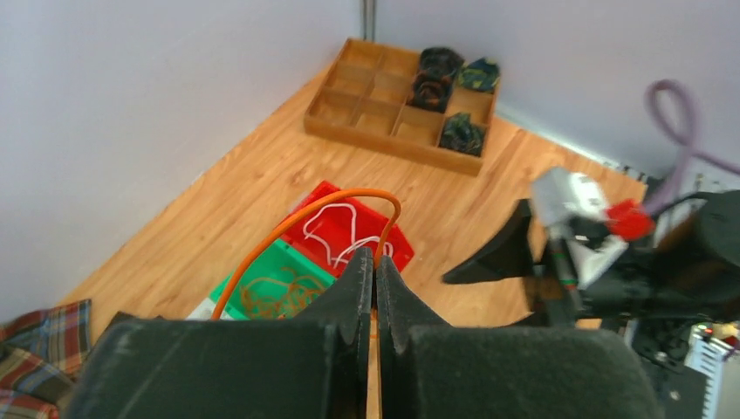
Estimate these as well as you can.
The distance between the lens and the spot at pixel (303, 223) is 61.0 cm.
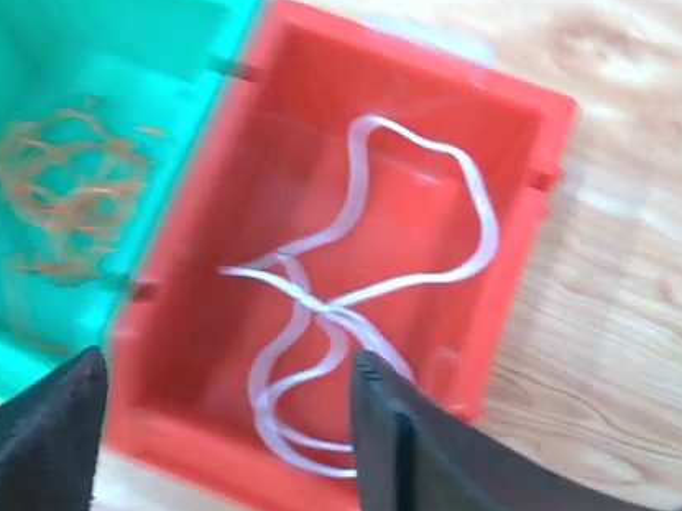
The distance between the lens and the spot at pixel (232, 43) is 26.2 cm.
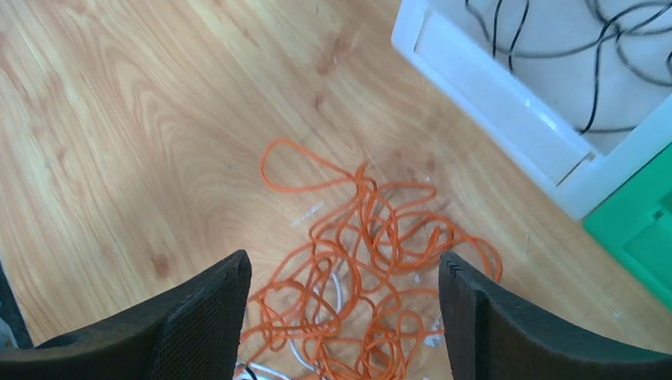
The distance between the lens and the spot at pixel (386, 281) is 22.1 cm.
